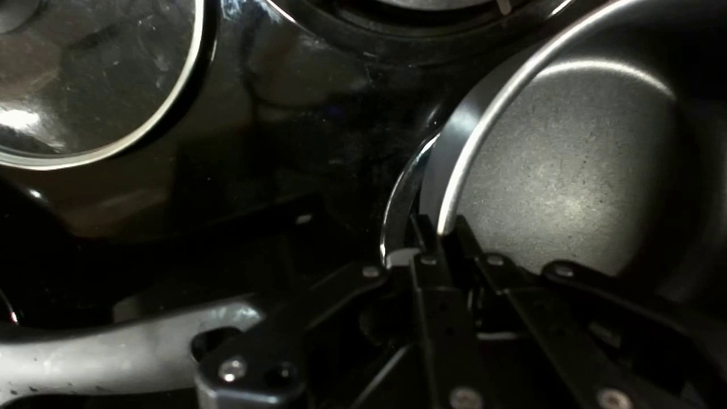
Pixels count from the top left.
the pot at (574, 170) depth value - 21.6 centimeters.
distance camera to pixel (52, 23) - 22.9 centimeters.
